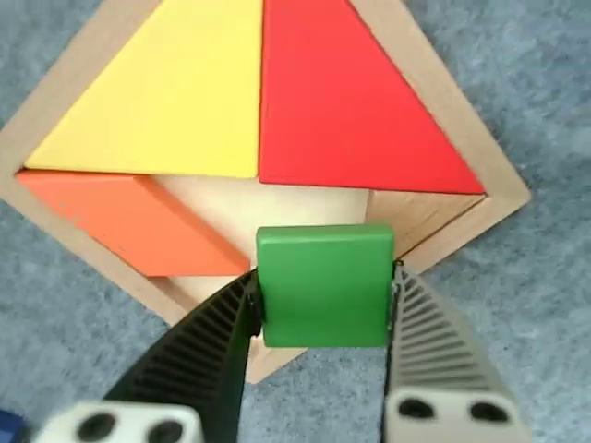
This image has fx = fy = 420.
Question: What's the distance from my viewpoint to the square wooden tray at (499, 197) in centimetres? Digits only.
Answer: 12.8

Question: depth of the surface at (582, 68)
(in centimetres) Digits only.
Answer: 11.9

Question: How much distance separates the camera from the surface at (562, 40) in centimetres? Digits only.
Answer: 11.6

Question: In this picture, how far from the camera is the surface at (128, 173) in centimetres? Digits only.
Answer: 12.5

